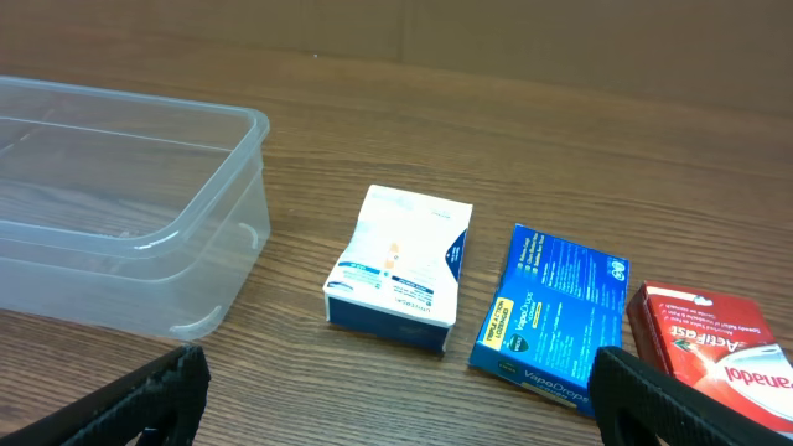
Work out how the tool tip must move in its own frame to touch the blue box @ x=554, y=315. You'd move 97 mm right, 81 mm down and 125 mm forward.
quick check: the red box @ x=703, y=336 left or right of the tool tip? It's right for the red box @ x=703, y=336.
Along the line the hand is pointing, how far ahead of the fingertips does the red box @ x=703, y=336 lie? 117 mm from the fingertips.
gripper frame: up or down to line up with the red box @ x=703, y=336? To aim directly at the red box @ x=703, y=336, the end effector must shift, in its own frame, down.
